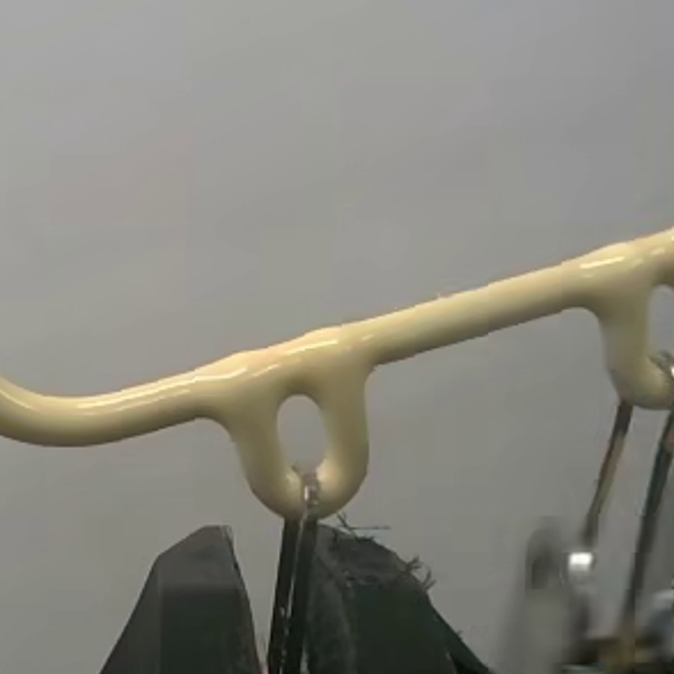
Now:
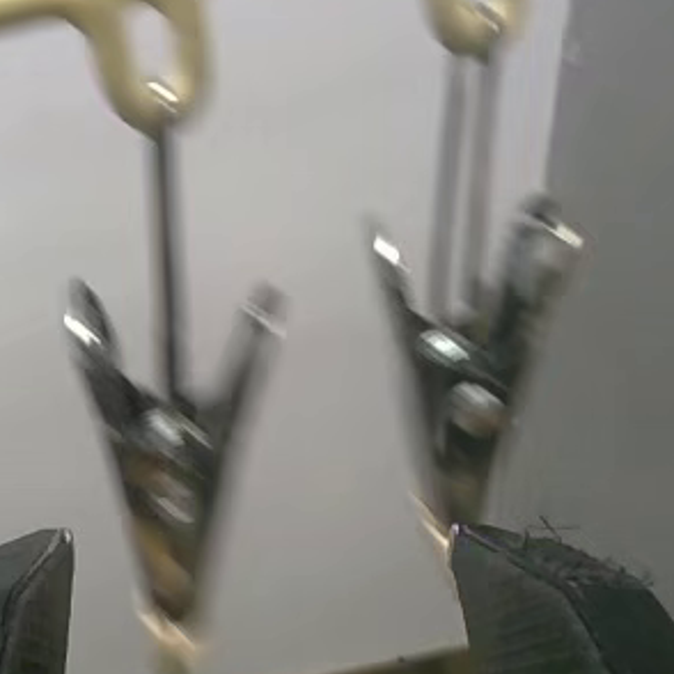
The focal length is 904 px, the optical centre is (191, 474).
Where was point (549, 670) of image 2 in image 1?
on the gripper
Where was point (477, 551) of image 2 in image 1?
on the gripper
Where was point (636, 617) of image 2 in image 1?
on the gripper
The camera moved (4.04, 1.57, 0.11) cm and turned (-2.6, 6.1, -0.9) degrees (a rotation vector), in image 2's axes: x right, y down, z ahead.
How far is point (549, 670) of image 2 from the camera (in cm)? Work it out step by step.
Same point in image 1: it moves with the camera, so can't triangulate
Estimated depth ≈ 7.8 cm
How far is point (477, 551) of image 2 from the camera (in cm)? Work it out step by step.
Same point in image 1: it moves with the camera, so can't triangulate
Estimated depth ≈ 9.5 cm
